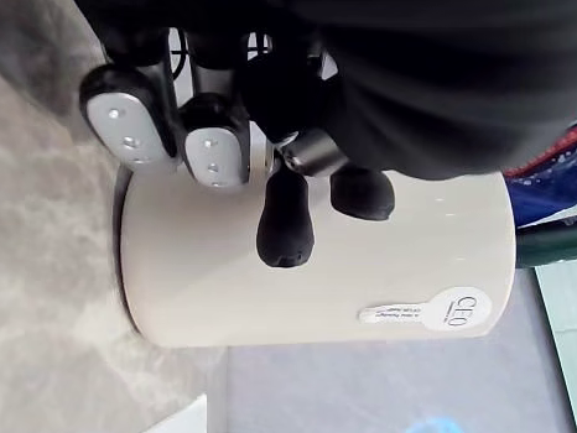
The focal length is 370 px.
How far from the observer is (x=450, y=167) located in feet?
0.264

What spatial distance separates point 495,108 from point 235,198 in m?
0.085

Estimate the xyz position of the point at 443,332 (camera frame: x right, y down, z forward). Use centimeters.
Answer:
(5.9, 4.4, 14.7)

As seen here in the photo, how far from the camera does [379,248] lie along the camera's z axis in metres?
0.129

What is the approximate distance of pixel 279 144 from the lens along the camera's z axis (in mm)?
104

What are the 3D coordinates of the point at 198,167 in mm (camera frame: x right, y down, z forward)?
(-26, -14, 106)

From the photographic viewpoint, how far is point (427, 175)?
0.087m

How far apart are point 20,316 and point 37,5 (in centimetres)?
7.6

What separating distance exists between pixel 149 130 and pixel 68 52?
4.1cm

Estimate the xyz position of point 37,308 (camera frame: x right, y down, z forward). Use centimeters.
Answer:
(-5.7, 2.1, 8.6)

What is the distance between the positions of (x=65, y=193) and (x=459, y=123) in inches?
3.81

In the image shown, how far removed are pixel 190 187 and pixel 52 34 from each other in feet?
0.190

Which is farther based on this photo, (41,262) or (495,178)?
(495,178)

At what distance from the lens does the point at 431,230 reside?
12.8 centimetres

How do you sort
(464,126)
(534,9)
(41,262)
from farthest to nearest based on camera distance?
(41,262), (464,126), (534,9)

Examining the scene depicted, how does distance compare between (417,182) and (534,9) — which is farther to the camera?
(417,182)

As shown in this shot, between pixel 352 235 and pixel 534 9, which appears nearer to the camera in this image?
pixel 534 9

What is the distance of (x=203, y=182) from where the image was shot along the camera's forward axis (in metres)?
0.113

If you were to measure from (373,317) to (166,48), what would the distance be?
0.365ft

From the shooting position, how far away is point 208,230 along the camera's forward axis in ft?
0.417

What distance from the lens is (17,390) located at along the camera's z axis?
0.256 ft

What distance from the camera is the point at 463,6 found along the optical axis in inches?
1.89

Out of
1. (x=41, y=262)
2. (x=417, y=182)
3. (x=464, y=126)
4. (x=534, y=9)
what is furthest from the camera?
(x=417, y=182)
